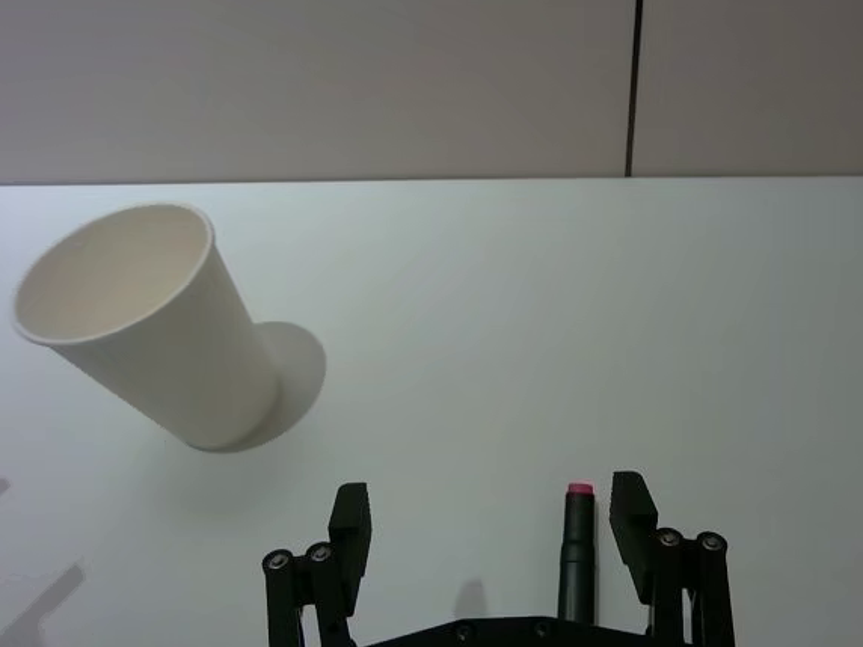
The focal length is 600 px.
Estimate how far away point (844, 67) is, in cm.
34.9
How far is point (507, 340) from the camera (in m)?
0.355
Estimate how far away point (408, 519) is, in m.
0.292
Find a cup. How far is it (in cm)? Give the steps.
Location: (133, 297)
Edges: (61, 241), (277, 382)
Span in pixels = √((277 − 61)² + (382 − 241)²) = 258 px
Real span ≈ 12.6 cm
Depth = focal length × real span / span in pixels = 600 × 12.6 / 258 = 29.3 cm
